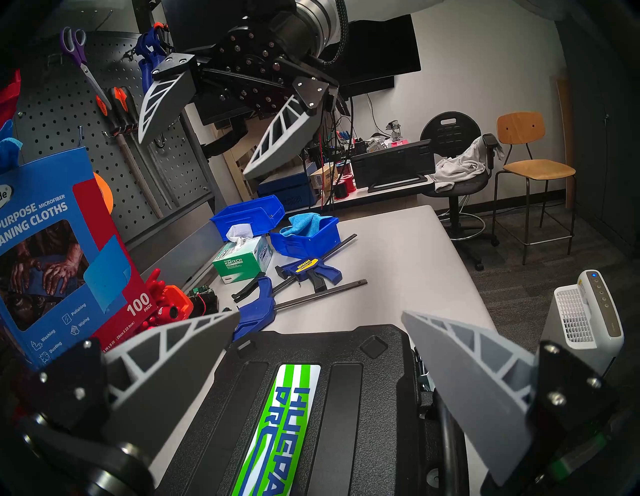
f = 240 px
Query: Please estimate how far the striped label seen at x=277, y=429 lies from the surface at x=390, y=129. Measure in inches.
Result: Approximately 87 inches.
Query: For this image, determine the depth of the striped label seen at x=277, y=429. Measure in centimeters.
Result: Approximately 18 centimeters.
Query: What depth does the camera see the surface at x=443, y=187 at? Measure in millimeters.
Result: Approximately 1539 millimeters.
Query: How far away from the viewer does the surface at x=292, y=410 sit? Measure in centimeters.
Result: Approximately 19 centimeters.
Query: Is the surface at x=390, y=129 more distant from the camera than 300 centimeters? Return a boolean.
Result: False
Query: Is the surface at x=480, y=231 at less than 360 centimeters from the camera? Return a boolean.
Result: True
